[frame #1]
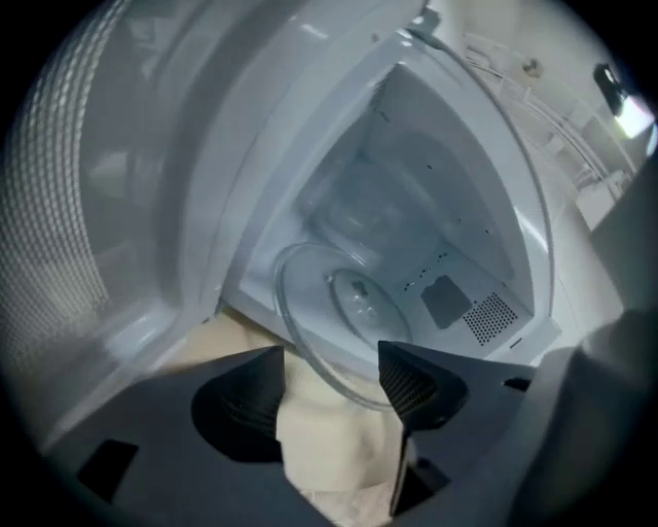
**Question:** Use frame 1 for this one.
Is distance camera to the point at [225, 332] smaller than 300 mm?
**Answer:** Yes

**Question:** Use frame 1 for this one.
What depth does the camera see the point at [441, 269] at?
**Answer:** The depth of the point at [441, 269] is 296 mm.

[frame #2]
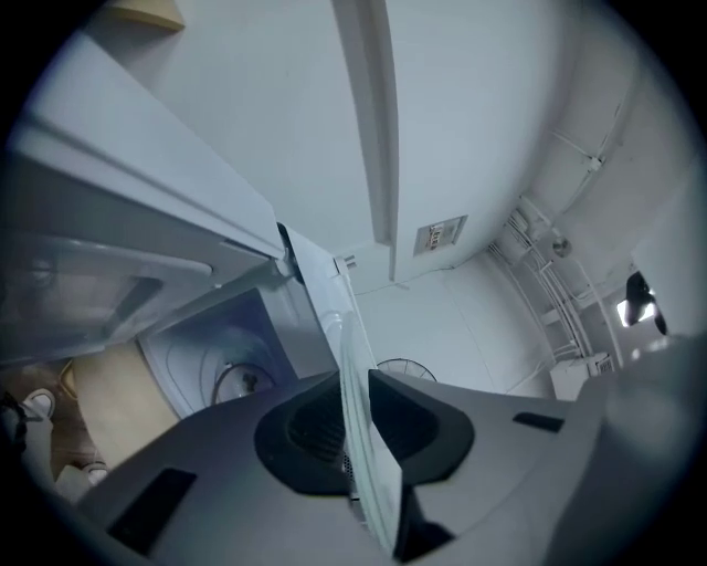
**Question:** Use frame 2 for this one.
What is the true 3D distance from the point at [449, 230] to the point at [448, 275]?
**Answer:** The point at [449, 230] and the point at [448, 275] are 725 mm apart.

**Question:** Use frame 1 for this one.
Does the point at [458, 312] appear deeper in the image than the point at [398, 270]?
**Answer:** No

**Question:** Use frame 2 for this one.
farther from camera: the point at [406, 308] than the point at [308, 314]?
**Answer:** Yes

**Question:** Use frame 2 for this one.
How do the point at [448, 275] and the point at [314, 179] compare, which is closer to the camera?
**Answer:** Looking at the point at [448, 275] and the point at [314, 179], what sits nearer the lens is the point at [314, 179].

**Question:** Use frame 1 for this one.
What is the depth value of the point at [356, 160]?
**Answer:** The camera's distance to the point at [356, 160] comes out to 258 mm.

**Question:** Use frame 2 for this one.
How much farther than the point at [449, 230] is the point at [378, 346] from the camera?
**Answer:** Seen from the camera, the point at [378, 346] lies further off than the point at [449, 230] by about 247 mm.

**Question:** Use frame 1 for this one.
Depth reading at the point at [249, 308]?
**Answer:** Measured from the camera, the point at [249, 308] is 118 mm away.

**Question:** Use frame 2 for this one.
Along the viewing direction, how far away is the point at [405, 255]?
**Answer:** The camera sees the point at [405, 255] at a depth of 1622 mm.

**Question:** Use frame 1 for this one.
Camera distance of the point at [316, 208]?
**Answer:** In camera coordinates, the point at [316, 208] has a depth of 313 mm.

